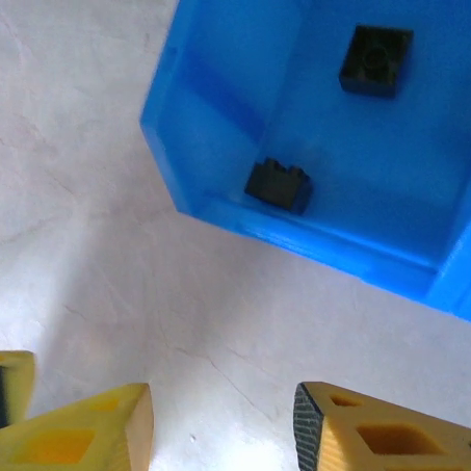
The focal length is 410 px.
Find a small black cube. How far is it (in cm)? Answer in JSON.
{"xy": [373, 62], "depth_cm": 23.2}
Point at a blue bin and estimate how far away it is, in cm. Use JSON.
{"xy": [422, 191], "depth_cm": 23.5}
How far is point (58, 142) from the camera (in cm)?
36.1
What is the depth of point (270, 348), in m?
0.27
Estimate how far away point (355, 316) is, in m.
0.25
